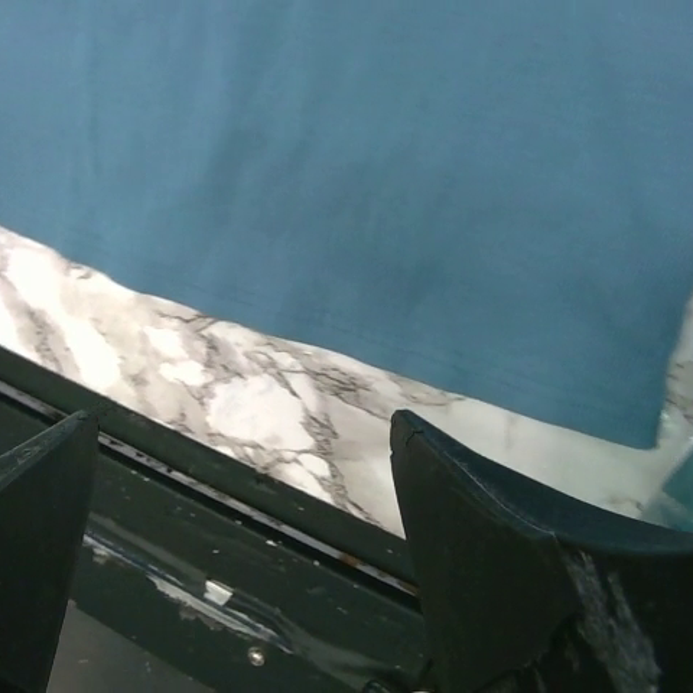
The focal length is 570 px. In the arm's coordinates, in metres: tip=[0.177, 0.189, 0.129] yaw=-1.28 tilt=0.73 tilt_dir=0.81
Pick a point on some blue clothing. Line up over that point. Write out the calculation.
Blue clothing: pixel (461, 195)
Spot straight below the gripper: (358, 333)
Error right in the picture ≈ 0.040 m
Error up in the picture ≈ 0.059 m
Picture right, in the arm's axes = (cos(yaw), sin(yaw)) = (cos(-1.28), sin(-1.28)) = (0.287, -0.958)
Picture up, in the arm's axes = (-sin(yaw), cos(yaw)) = (0.958, 0.287)
Move = error right × picture right + error up × picture up = 0.040 × (0.287, -0.958) + 0.059 × (0.958, 0.287) = (0.068, -0.021) m
New position = tip + move = (0.177, 0.189) + (0.068, -0.021) = (0.245, 0.168) m
Distance to move = √(0.068² + (-0.021)²) = 0.071 m
Lined up to begin with (within 0.02 m)? 0.071 ≥ 0.02, so no
